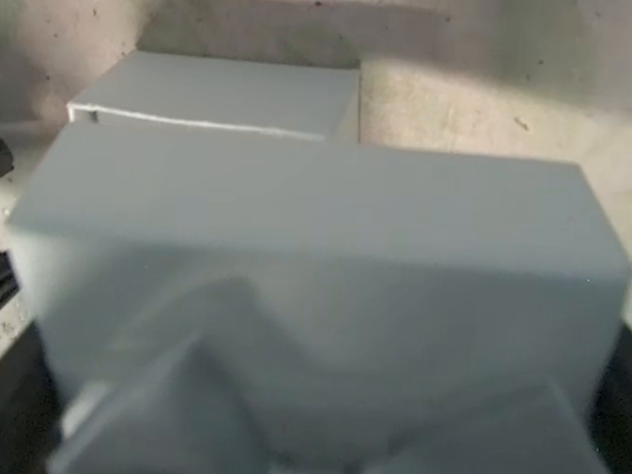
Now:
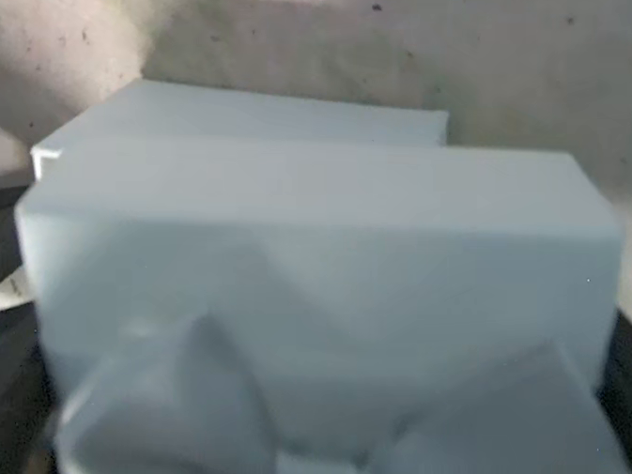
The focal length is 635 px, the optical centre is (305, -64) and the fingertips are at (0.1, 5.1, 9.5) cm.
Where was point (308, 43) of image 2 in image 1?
[268, 26]
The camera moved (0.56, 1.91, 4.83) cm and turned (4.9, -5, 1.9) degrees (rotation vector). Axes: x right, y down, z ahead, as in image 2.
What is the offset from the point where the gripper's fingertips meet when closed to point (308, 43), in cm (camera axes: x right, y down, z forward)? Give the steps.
Match in image 1: (268, 26)
Lens distortion: small
With the camera's turn undone = (268, 26) rotated by (-4.9, 5, -1.9) degrees = (327, 82)
Shift in y = 82 − 43 = 39 px
Pixels from centre = 82 − (-64) = 146 px
Depth = (focal length × move down − pixels from centre × move ahead) ÷ shift = (635 × 1.91 − 146 × 4.83) ÷ 39 = (1212.85 − 705.18) ÷ 39 = 507.67 ÷ 39 = 13.0 cm
Right of the camera ≈ 0.1 cm
Down from the camera ≈ 2.0 cm
Offset = (right, down, depth) − fingertips = (0.1, 2.0, 13.0) − (0.1, 5.1, 9.5) = (0.0, -3.1, 3.5) cm
Would closing now pinch that exact spot? no
